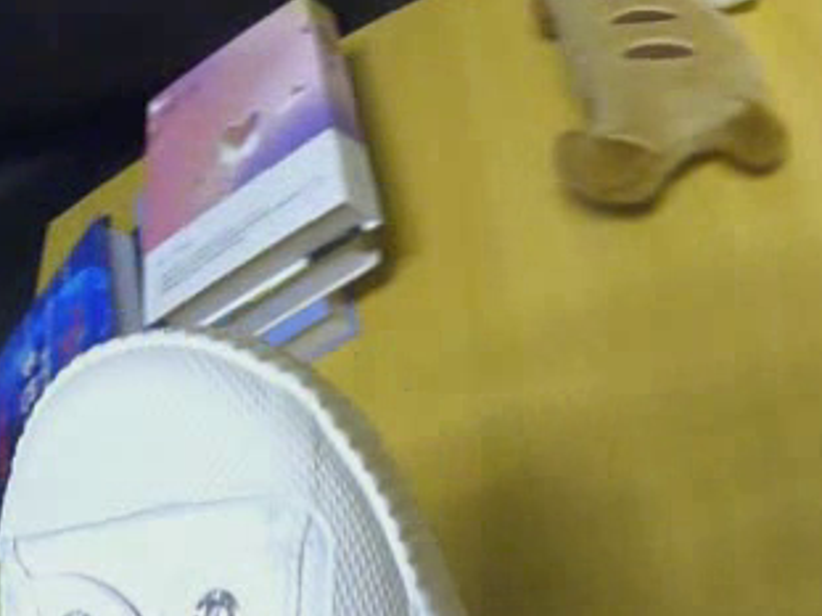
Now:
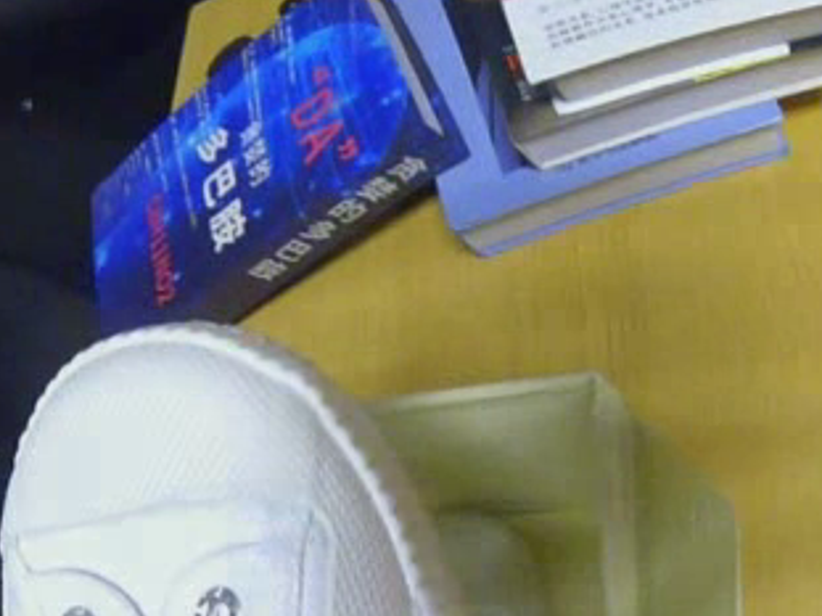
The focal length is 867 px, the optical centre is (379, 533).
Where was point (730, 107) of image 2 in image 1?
[300, 307]
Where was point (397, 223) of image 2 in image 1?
hidden
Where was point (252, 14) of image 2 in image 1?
[84, 231]
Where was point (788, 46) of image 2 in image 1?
[307, 258]
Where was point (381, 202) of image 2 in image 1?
hidden
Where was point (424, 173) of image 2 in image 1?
hidden
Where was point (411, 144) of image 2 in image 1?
hidden
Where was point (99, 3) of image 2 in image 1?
out of view
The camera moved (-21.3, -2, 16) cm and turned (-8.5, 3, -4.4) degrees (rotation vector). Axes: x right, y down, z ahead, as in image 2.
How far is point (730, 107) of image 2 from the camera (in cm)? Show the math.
In image 1: (300, 307)
Lens distortion: too large to triangulate
Depth by eye ~ 31.4 cm
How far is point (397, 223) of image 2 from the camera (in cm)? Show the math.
In image 1: hidden, so can't triangulate
Depth by eye ~ 45.5 cm
